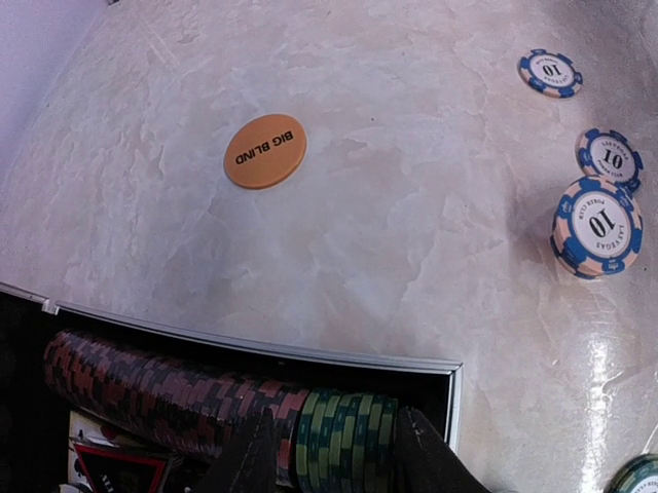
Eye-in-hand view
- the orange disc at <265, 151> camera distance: 19.4 cm
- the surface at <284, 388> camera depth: 11.7 cm
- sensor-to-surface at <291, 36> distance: 23.1 cm
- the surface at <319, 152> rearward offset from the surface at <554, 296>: 5.3 cm
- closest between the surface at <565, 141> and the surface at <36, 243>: the surface at <565, 141>
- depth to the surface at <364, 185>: 17.5 cm
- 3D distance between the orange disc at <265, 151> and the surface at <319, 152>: 3.1 cm
